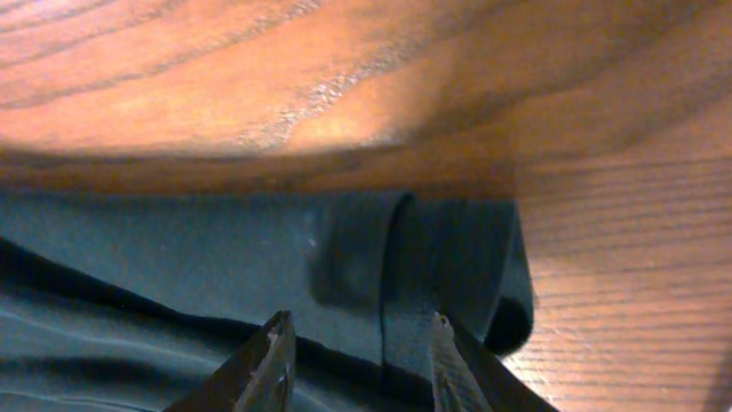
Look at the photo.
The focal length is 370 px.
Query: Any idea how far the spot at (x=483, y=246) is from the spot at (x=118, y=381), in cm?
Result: 18.0 centimetres
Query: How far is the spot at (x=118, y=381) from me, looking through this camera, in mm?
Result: 174 millimetres
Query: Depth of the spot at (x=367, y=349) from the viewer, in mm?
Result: 123 millimetres
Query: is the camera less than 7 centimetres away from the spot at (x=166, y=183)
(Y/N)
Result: N
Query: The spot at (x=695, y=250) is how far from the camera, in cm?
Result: 10.2 centimetres
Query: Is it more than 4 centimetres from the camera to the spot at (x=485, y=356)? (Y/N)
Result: Y
